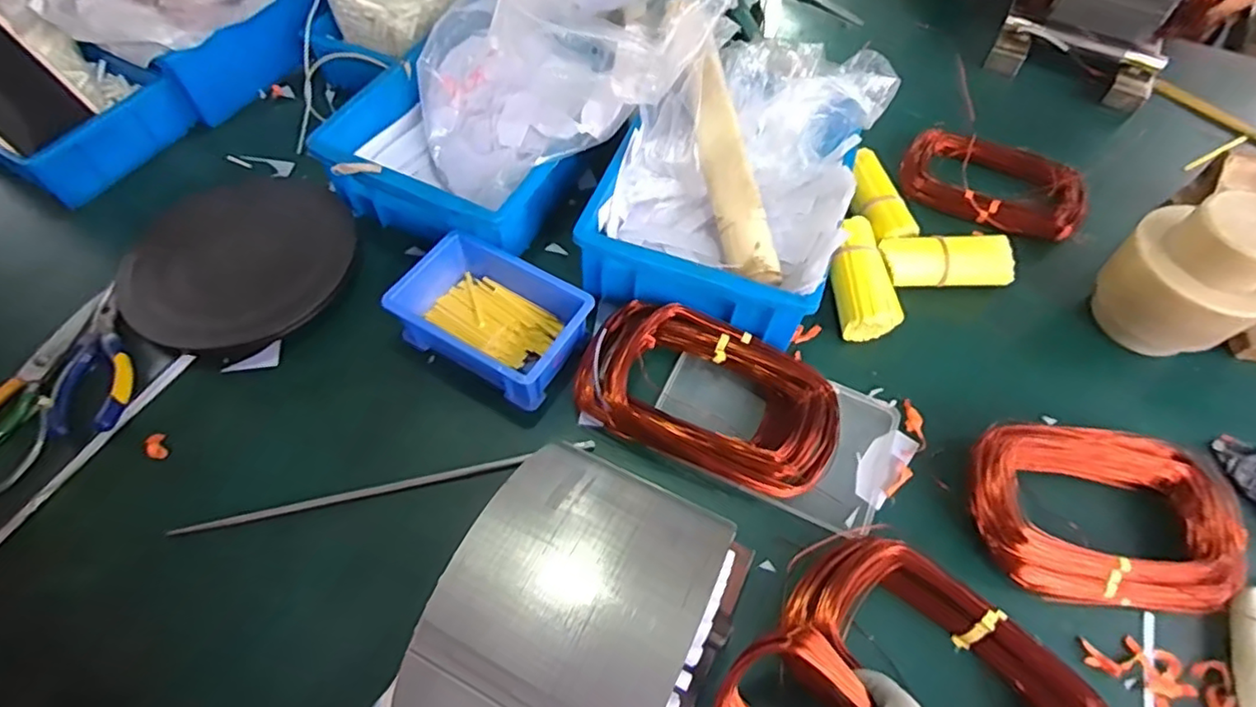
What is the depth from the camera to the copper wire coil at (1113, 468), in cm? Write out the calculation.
Edge pixels: (969, 505), (1247, 531)
Actual size across the view ≈ 20.1 cm
Size in the image = √((1247 − 969)² + (531 − 505)²) = 279 px
Focal length ≈ 620 px
Distance = focal length × actual size / size in the image = 620 × 20.1 / 279 = 44.7 cm
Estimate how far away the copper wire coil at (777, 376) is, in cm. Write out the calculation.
Edge pixels: (588, 347), (837, 444)
Actual size across the view ≈ 21.3 cm
Size in the image = √((837 − 588)² + (444 − 347)²) = 267 px
Distance = focal length × actual size / size in the image = 620 × 21.3 / 267 = 49.5 cm
